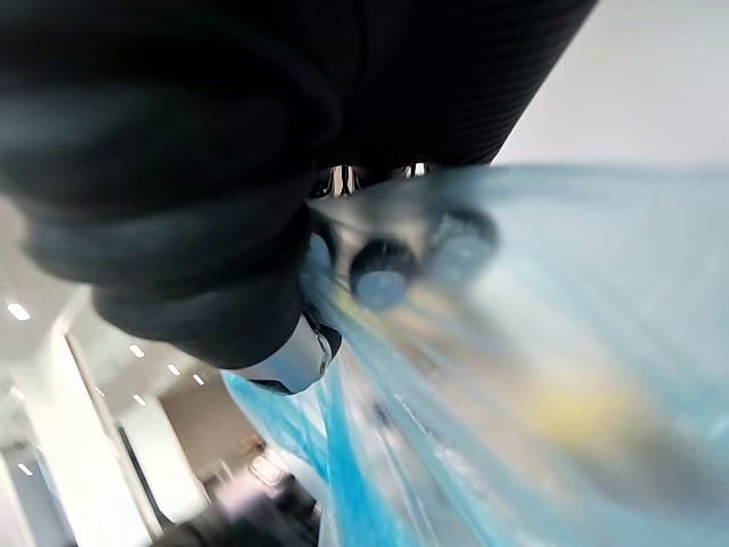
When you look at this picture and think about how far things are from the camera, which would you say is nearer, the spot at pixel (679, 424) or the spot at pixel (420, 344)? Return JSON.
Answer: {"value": "spot at pixel (420, 344)"}
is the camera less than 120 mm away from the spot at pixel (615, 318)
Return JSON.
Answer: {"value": false}
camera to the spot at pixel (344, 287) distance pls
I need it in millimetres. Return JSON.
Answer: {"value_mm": 112}
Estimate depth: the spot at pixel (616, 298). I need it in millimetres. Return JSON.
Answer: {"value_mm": 173}
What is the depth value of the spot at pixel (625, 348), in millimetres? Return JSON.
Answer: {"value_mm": 164}
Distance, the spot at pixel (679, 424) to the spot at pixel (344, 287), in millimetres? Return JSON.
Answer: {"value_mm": 162}
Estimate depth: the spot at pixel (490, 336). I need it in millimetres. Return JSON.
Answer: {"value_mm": 144}
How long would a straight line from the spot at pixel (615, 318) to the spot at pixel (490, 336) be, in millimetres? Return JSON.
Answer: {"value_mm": 76}
